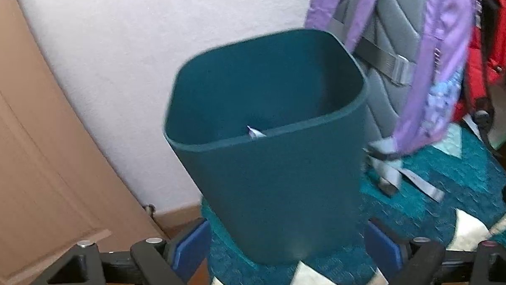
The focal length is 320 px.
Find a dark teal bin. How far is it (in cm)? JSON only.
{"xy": [283, 193], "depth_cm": 35.0}
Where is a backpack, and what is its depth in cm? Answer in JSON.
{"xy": [399, 3], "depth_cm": 42.7}
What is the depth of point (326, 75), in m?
0.469
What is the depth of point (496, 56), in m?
0.522
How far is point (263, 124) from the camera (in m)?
0.549
